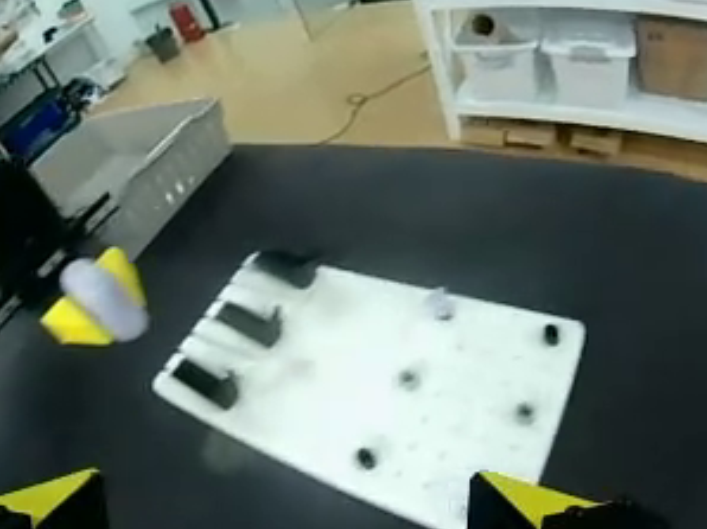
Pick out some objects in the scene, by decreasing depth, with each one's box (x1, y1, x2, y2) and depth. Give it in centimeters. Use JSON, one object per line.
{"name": "cardboard box", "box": [460, 119, 505, 147], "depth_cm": 171.3}
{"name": "white storage bin", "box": [453, 17, 539, 102], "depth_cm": 143.3}
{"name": "white storage bin", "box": [541, 14, 636, 109], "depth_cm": 121.7}
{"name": "gray plastic bin", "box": [33, 100, 230, 259], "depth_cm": 52.9}

